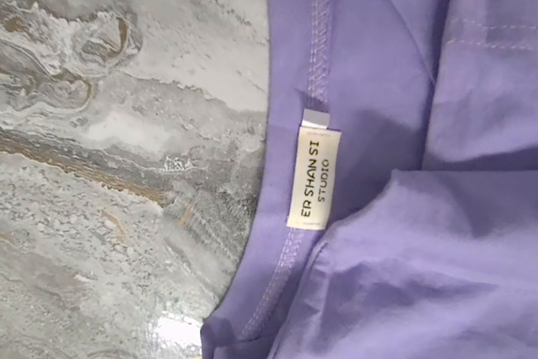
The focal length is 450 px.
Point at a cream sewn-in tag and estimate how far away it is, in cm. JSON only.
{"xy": [316, 141], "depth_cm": 18.2}
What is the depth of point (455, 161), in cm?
17.8
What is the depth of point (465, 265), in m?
0.177
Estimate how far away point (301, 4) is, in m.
0.169
